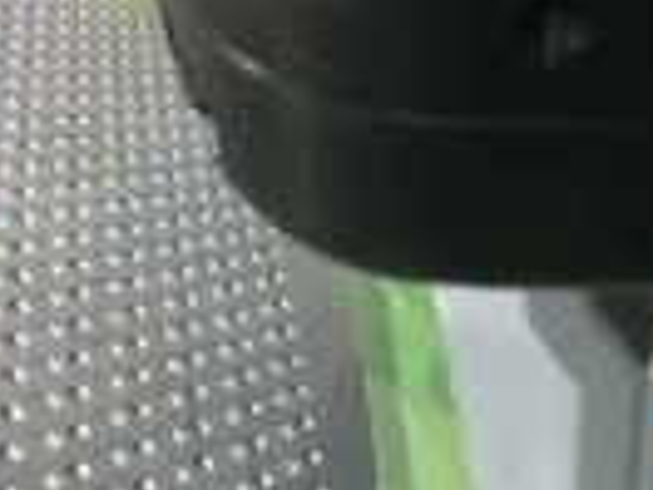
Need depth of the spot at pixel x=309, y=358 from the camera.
572 millimeters.

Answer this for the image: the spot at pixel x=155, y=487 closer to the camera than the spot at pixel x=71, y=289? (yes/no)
Yes.

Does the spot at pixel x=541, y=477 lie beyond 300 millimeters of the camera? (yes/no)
Yes.

